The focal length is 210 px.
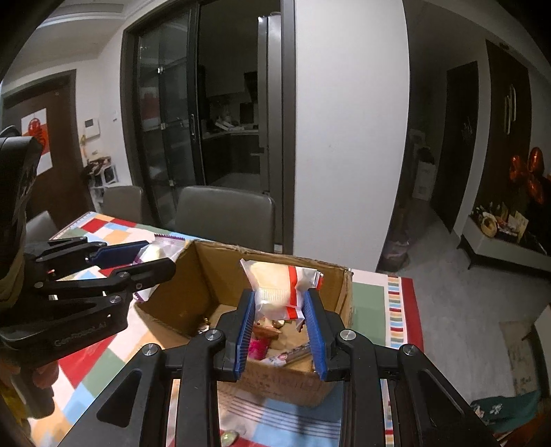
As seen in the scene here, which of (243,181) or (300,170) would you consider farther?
(243,181)

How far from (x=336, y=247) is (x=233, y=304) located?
3.618ft

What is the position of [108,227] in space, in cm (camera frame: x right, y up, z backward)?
(-68.9, -0.3, -68.5)

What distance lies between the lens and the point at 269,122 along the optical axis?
132.5cm

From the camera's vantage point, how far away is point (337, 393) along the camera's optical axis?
22.6cm

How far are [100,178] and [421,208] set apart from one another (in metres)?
3.87

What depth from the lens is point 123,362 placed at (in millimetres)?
245

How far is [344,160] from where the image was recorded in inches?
42.55

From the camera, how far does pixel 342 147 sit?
1.05 meters

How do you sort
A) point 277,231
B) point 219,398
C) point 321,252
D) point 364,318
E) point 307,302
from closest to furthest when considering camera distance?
point 307,302
point 219,398
point 364,318
point 321,252
point 277,231

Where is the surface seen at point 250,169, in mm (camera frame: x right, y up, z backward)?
(-401, 879, -3409)

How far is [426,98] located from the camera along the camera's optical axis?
7.265 ft

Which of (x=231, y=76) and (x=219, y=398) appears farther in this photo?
(x=231, y=76)

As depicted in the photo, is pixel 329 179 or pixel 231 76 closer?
pixel 329 179

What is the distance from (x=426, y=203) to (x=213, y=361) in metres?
3.50

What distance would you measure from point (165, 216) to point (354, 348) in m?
2.18

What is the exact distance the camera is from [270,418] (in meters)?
0.20

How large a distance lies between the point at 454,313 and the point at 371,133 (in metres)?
1.34

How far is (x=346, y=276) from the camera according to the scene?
0.25m

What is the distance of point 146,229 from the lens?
64.6 centimetres

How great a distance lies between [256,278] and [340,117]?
3.555ft

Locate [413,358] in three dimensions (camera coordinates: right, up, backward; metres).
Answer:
(0.052, -0.050, -0.056)

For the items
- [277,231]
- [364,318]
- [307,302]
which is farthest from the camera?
[277,231]
